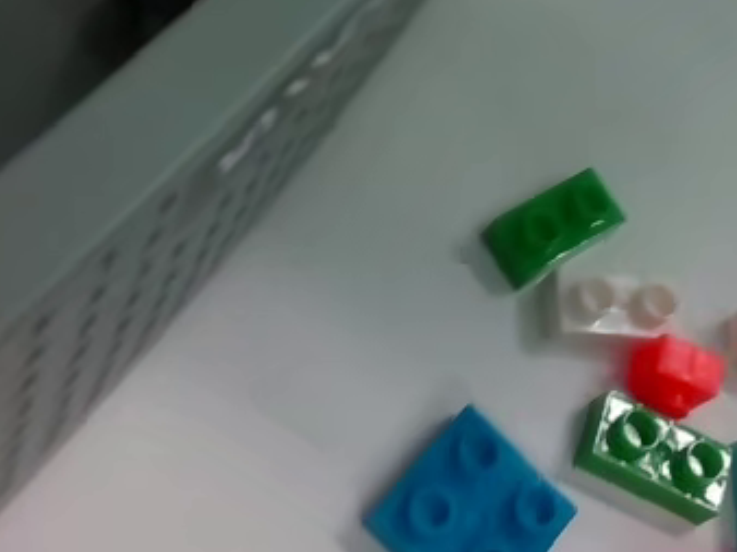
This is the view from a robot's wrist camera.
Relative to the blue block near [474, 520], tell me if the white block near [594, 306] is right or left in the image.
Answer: Right.
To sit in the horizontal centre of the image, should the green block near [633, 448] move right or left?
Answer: Left.
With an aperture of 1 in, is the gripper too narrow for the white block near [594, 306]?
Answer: No.
